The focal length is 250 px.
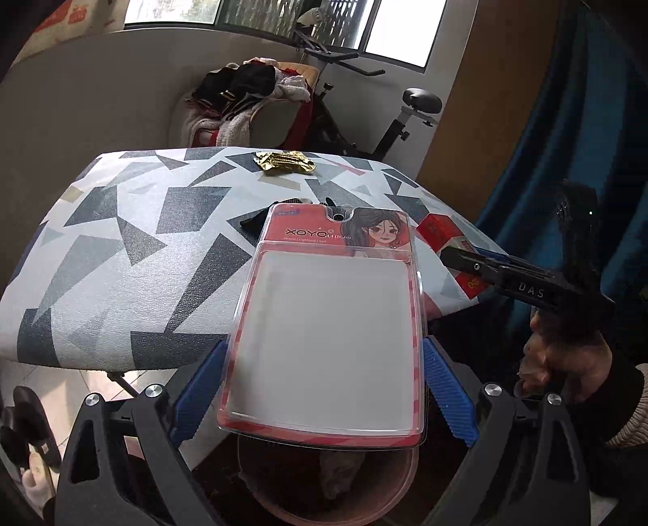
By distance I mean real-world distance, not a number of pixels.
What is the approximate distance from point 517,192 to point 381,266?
752mm

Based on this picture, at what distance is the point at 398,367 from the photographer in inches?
4.31

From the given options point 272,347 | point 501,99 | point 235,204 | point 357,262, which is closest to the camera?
point 272,347

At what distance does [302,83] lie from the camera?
2.911 feet

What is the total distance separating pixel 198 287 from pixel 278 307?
149 mm

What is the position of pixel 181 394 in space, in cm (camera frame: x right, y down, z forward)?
(-4.9, 4.4, 6.9)

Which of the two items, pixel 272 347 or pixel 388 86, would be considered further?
pixel 388 86

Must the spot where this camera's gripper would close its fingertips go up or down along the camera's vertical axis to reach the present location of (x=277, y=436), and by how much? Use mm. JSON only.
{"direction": "down", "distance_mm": 39}

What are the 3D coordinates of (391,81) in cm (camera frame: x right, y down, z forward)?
(41.7, -112.5, 113.5)

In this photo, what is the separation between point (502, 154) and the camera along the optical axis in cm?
61.6

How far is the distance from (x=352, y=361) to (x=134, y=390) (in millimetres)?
551

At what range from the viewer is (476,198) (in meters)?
0.748

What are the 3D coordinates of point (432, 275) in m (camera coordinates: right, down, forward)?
(0.166, 0.009, 0.349)

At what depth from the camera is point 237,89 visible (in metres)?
0.773

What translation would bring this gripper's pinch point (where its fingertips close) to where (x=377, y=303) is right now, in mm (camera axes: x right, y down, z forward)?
(30, -16, 1)

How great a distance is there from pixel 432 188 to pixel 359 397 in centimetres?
91.1

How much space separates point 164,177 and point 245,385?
0.461 meters

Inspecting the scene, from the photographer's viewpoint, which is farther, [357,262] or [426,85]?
[426,85]

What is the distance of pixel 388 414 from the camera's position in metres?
0.096

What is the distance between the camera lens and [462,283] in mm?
199

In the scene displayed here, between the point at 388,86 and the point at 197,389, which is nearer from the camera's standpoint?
the point at 197,389

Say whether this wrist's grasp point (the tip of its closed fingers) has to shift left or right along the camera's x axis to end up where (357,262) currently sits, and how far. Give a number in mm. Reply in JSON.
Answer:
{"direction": "right", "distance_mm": 22}

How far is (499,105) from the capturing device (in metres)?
0.535

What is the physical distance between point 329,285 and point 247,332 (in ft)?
0.171

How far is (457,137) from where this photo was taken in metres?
0.689

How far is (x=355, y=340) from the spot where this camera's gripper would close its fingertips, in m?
0.020

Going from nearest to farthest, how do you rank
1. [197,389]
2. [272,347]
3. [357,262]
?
[197,389] < [272,347] < [357,262]
